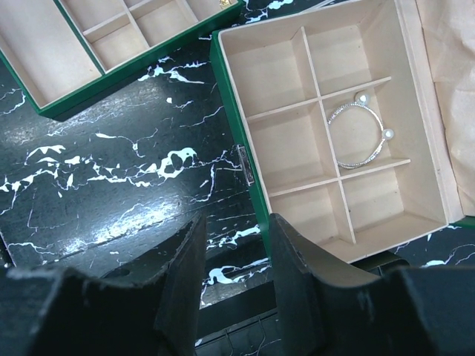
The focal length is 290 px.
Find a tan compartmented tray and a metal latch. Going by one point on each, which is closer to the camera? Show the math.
Tan compartmented tray: at (297, 66), depth ≈ 30.2 cm
Metal latch: at (245, 162), depth ≈ 24.8 cm
Compare the depths: 24.8 < 30.2
Closer to the camera: metal latch
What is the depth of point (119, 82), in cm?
28.5
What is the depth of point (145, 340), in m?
0.060
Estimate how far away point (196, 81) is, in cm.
29.5
